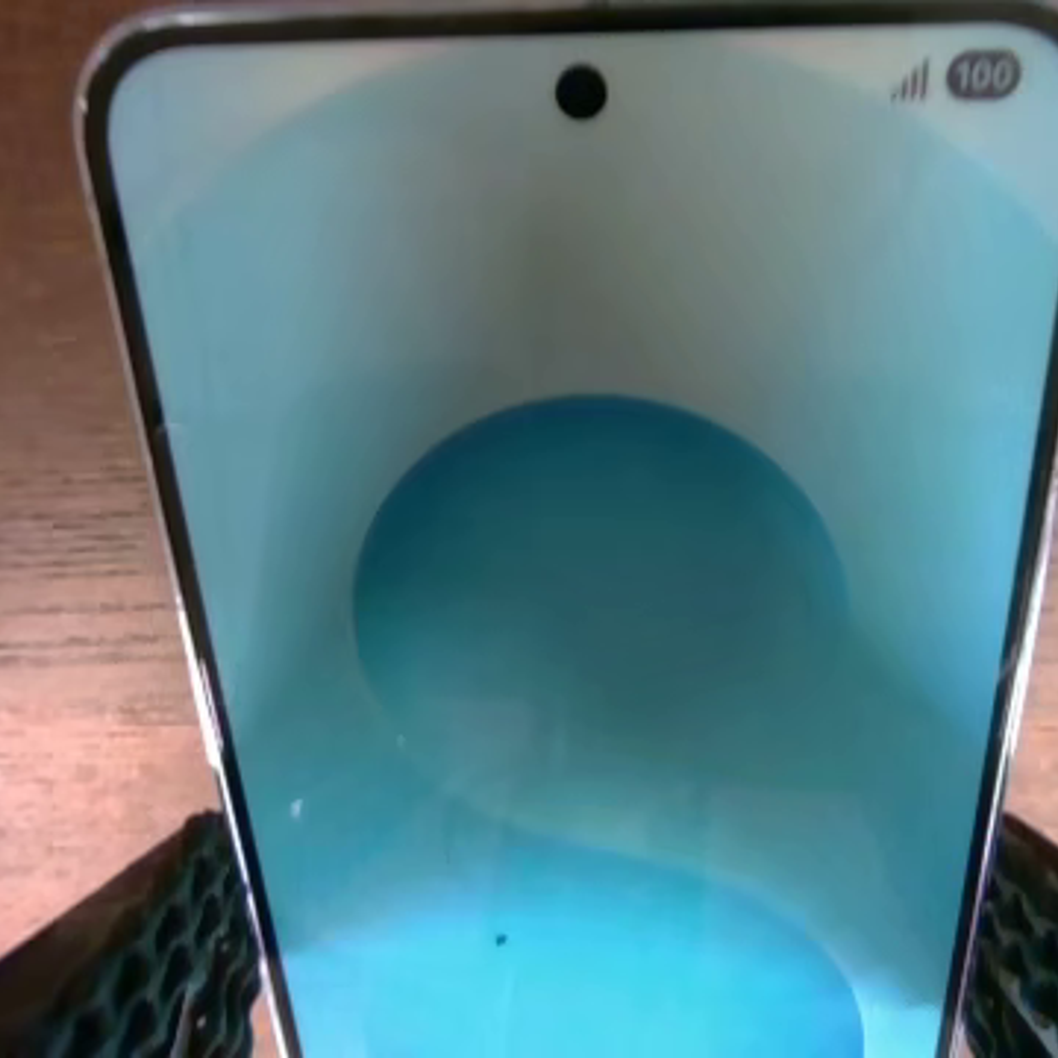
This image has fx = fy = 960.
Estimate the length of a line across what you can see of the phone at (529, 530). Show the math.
Physical size: about 7.2 cm
Endpoints: (166, 530), (1044, 530)
Size in the image = 1044 - 166 = 878 px
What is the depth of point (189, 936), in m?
0.078
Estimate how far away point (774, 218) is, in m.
0.069
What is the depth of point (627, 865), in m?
0.091
